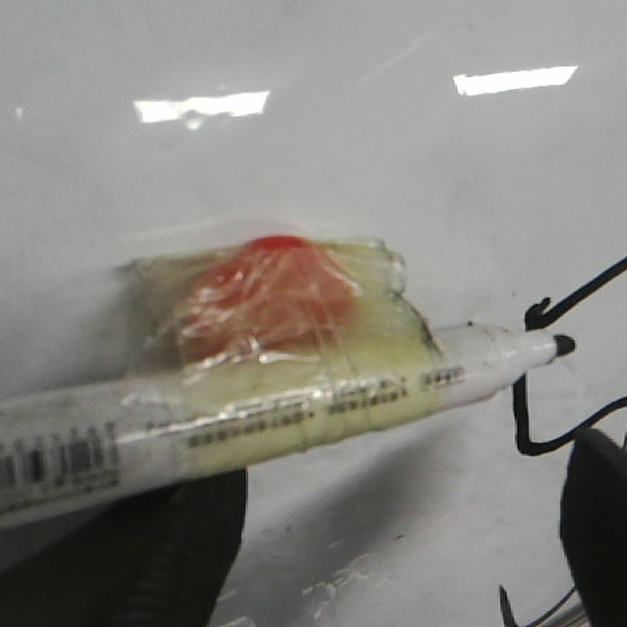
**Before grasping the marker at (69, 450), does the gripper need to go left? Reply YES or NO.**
YES.

